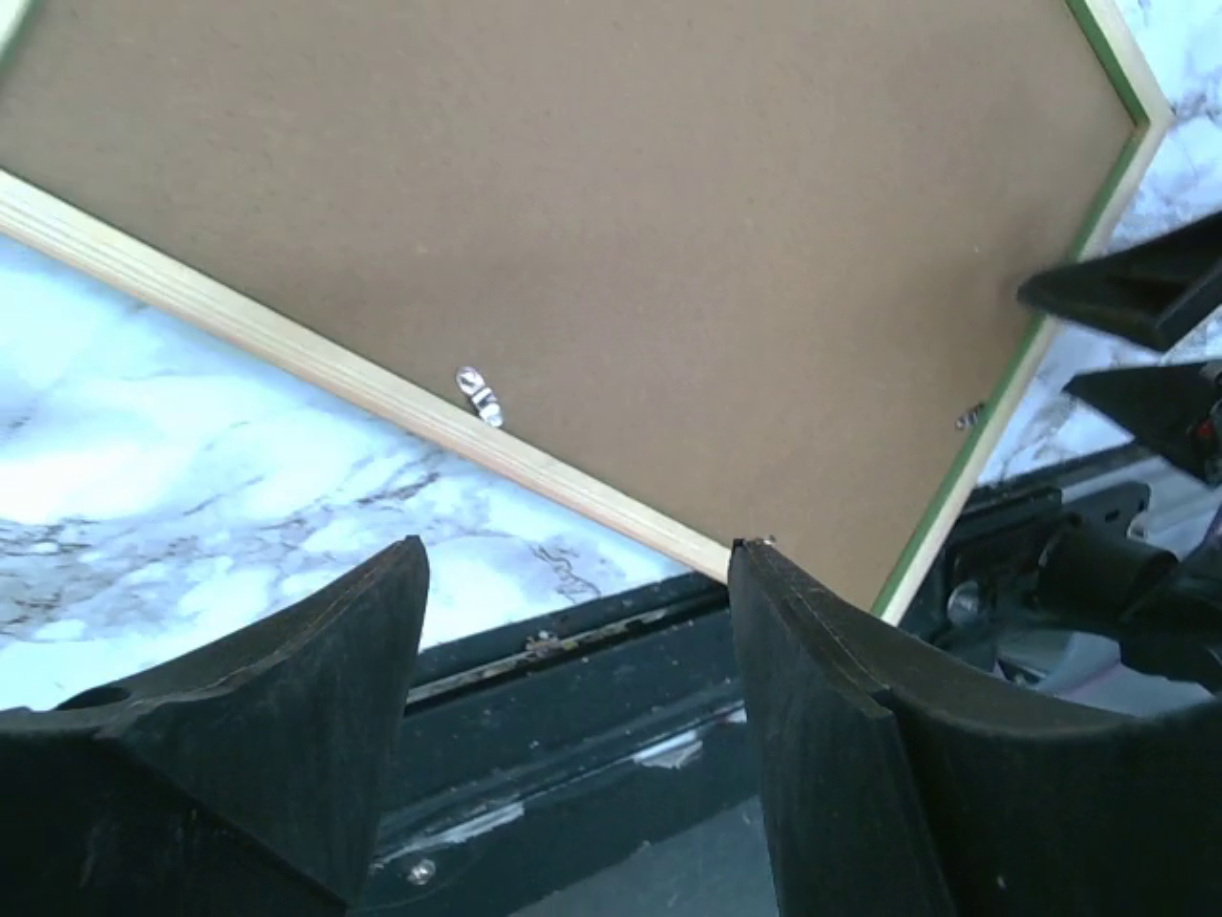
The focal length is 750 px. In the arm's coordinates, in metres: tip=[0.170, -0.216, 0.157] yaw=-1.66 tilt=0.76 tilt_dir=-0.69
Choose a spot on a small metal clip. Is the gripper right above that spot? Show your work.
Small metal clip: at (472, 386)
Going straight down, the gripper lands at: (416, 431)
Gap right in the picture ≈ 0.023 m
Gap up in the picture ≈ 0.013 m
Picture right, in the arm's axes = (cos(yaw), sin(yaw)) = (cos(-1.66), sin(-1.66)) = (-0.089, -0.996)
Picture up, in the arm's axes = (-sin(yaw), cos(yaw)) = (0.996, -0.089)
Move = gap right × picture right + gap up × picture up = 0.023 × (-0.089, -0.996) + 0.013 × (0.996, -0.089) = (0.011, -0.024) m
Goal = tip + move = (0.170, -0.216) + (0.011, -0.024) = (0.181, -0.240) m
Length of the move = √(0.011² + (-0.024)²) = 0.026 m
Lined up (within 0.02 m)? 0.026 ≥ 0.02, so no
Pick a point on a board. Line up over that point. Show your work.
Board: at (722, 237)
Going straight down, the gripper lands at: (416, 431)
Gap right in the picture ≈ 0.132 m
Gap up in the picture ≈ 0.067 m
Picture right, in the arm's axes = (cos(yaw), sin(yaw)) = (cos(-1.66), sin(-1.66)) = (-0.089, -0.996)
Picture up, in the arm's axes = (-sin(yaw), cos(yaw)) = (0.996, -0.089)
Move = gap right × picture right + gap up × picture up = 0.132 × (-0.089, -0.996) + 0.067 × (0.996, -0.089) = (0.055, -0.137) m
Goal = tip + move = (0.170, -0.216) + (0.055, -0.137) = (0.225, -0.353) m
Length of the move = √(0.055² + (-0.137)²) = 0.148 m
Already lined up (within 0.02 m)? 0.148 ≥ 0.02, so no
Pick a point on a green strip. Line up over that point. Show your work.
Green strip: at (1135, 142)
Going straight down, the gripper lands at: (416, 431)
Gap right in the picture ≈ 0.390 m
Gap up in the picture ≈ 0.119 m
Picture right, in the arm's axes = (cos(yaw), sin(yaw)) = (cos(-1.66), sin(-1.66)) = (-0.089, -0.996)
Picture up, in the arm's axes = (-sin(yaw), cos(yaw)) = (0.996, -0.089)
Move = gap right × picture right + gap up × picture up = 0.390 × (-0.089, -0.996) + 0.119 × (0.996, -0.089) = (0.084, -0.399) m
Goal = tip + move = (0.170, -0.216) + (0.084, -0.399) = (0.254, -0.615) m
Length of the move = √(0.084² + (-0.399)²) = 0.408 m
Already lined up (within 0.02 m)? 0.408 ≥ 0.02, so no
